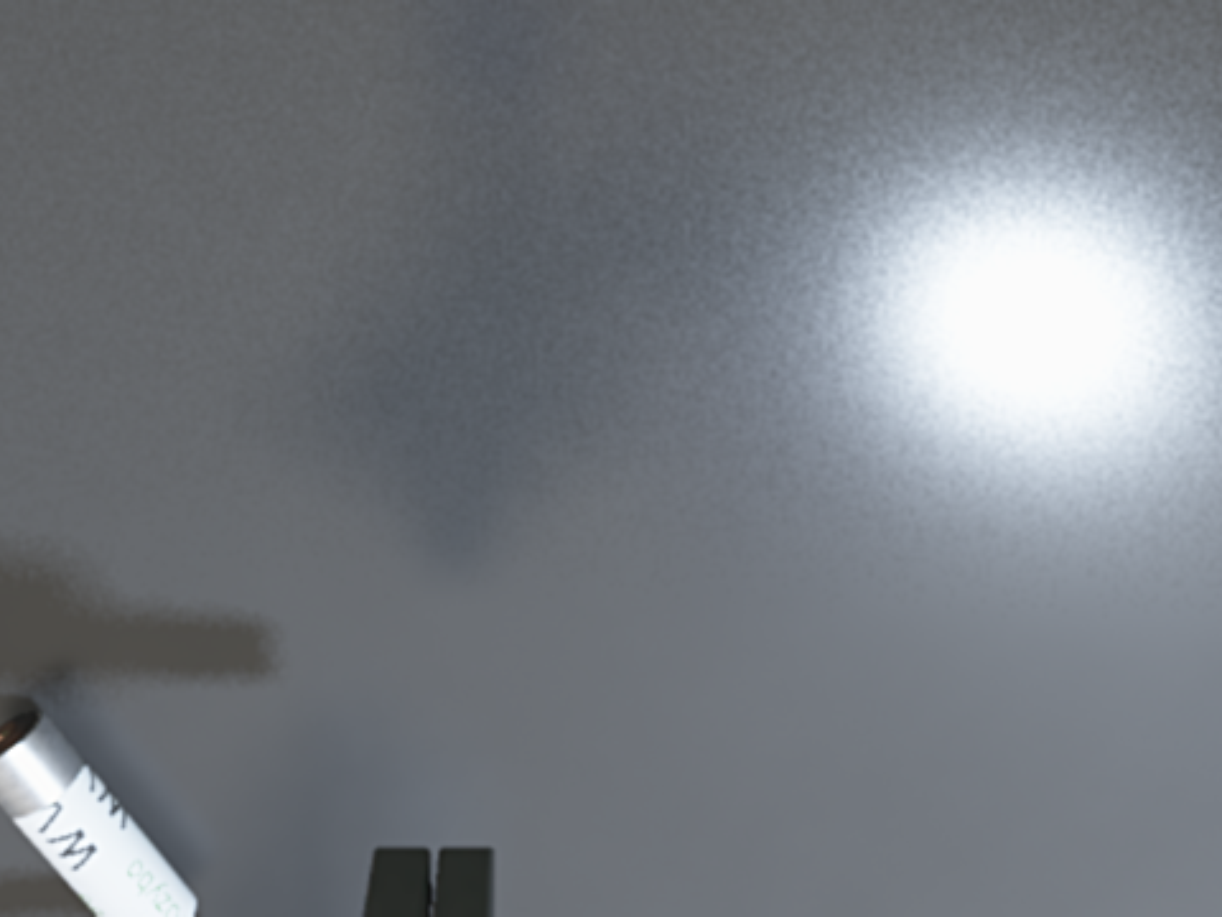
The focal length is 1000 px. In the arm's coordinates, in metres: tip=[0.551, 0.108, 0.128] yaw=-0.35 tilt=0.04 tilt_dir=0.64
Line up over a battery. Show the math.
Battery: at (77, 821)
Going straight down, the gripper lands at: (448, 675)
Offset right in the picture ≈ -0.066 m
Offset up in the picture ≈ -0.022 m
Picture right, in the arm's axes = (cos(yaw), sin(yaw)) = (cos(-0.35), sin(-0.35)) = (0.939, -0.343)
Picture up, in the arm's axes = (-sin(yaw), cos(yaw)) = (0.343, 0.939)
Move = offset right × picture right + offset up × picture up = -0.066 × (0.939, -0.343) + (-0.022) × (0.343, 0.939) = (-0.070, 0.002) m
Target = tip + move = (0.551, 0.108) + (-0.070, 0.002) = (0.481, 0.110) m
Length of the move = √((-0.070)² + 0.002²) = 0.070 m
Already lined up (within 0.02 m)? 0.070 ≥ 0.02, so no
